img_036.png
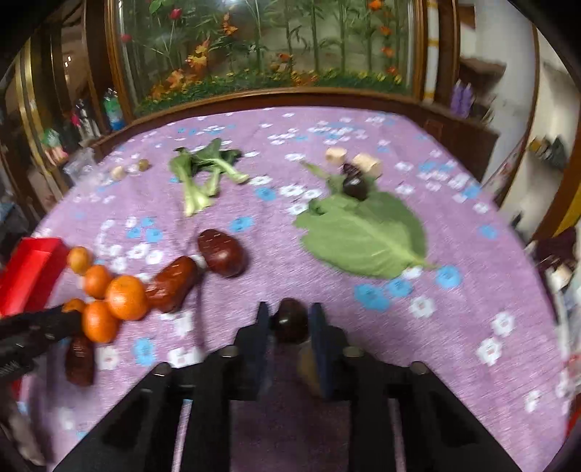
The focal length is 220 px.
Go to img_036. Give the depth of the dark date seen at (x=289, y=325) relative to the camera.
12.4 centimetres
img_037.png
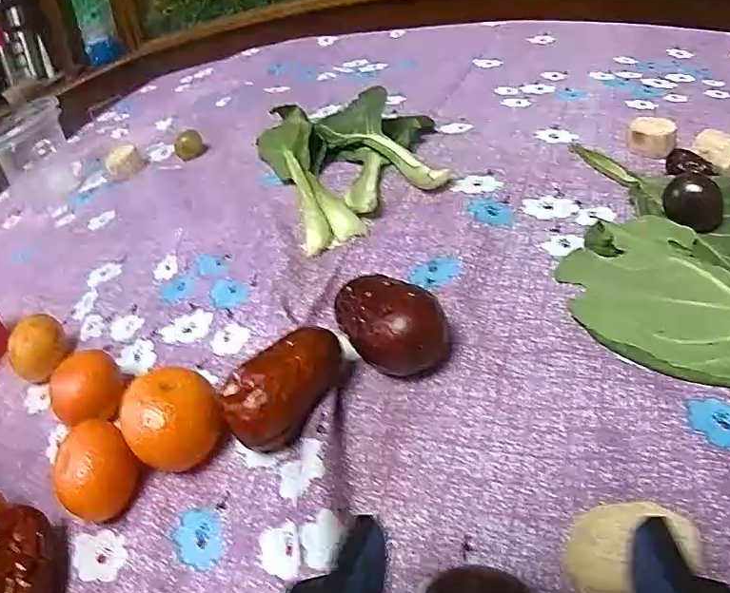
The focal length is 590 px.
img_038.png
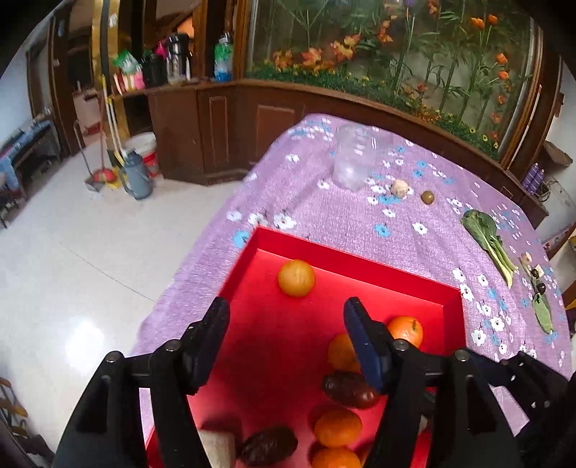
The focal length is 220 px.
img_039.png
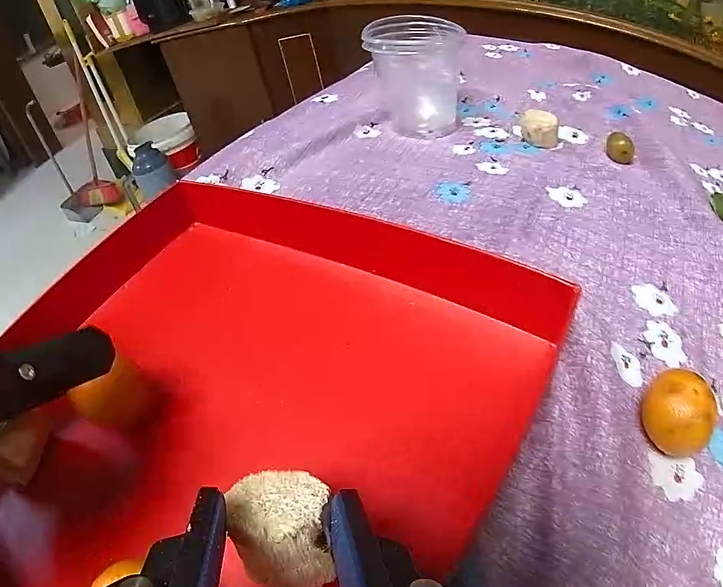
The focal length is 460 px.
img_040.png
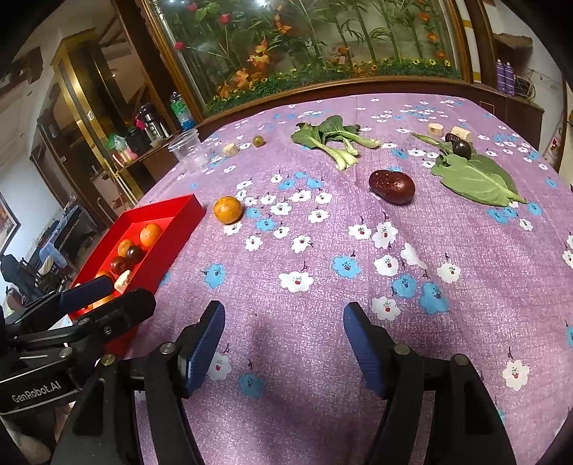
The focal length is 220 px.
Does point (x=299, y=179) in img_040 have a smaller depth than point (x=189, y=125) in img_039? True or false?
true
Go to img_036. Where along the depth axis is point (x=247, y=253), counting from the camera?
18.4 centimetres
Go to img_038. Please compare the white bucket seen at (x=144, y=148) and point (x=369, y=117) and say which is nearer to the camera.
point (x=369, y=117)
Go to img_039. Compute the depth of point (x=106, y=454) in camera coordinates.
16.5 centimetres
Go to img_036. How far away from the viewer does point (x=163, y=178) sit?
29.3 centimetres
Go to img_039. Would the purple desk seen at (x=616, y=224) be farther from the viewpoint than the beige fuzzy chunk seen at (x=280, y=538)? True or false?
true
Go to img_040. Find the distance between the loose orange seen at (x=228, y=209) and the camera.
23.9 centimetres
